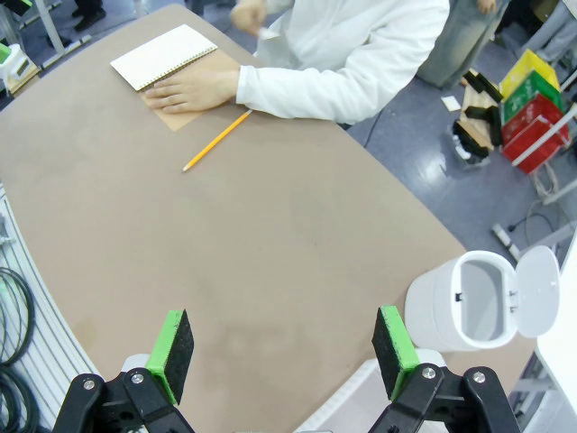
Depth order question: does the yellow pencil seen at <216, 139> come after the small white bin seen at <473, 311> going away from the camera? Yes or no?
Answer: Yes.
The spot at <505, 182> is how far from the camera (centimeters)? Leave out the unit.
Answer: 179.3
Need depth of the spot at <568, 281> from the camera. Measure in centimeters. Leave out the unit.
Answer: 56.8
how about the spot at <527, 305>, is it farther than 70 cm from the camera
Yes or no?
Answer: No.
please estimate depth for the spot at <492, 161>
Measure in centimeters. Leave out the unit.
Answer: 183.4
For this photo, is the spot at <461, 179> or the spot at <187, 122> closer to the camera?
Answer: spot at <187, 122>
